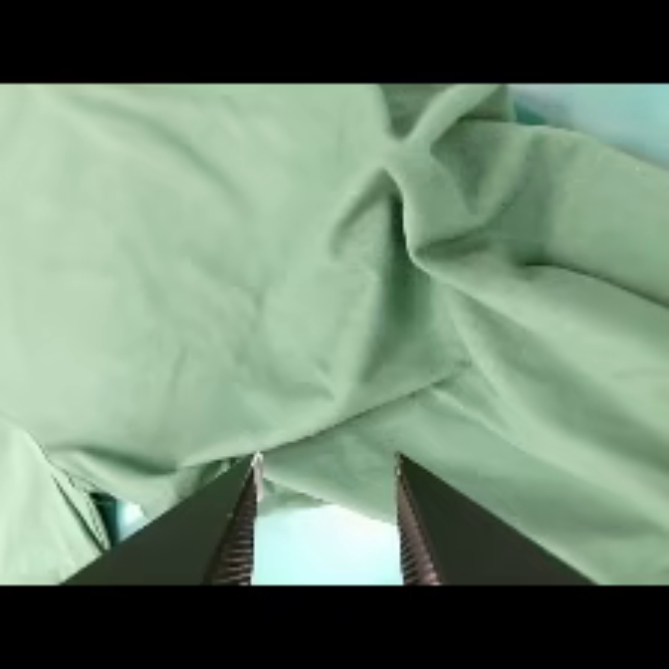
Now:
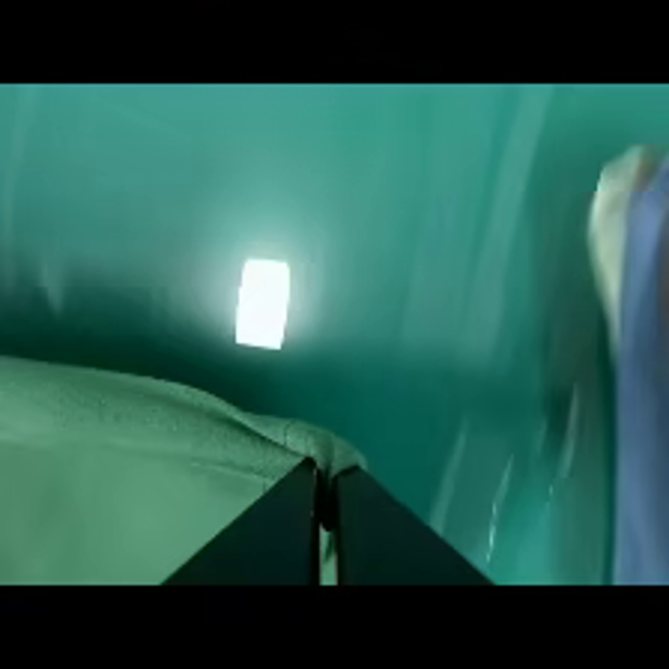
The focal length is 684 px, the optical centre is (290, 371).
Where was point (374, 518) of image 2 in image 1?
on the gripper
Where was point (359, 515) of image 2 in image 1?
on the gripper
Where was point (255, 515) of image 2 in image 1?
on the gripper
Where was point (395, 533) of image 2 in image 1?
on the gripper
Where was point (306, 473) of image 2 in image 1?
on the gripper
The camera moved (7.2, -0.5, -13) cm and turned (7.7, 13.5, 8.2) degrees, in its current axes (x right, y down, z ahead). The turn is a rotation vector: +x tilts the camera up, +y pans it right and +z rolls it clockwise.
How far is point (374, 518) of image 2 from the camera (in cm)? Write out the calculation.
Match in image 1: it moves with the camera, so can't triangulate
Depth by eye: about 12.8 cm
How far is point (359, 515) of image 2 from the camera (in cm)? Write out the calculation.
Match in image 1: it moves with the camera, so can't triangulate
Depth by eye: about 13.1 cm
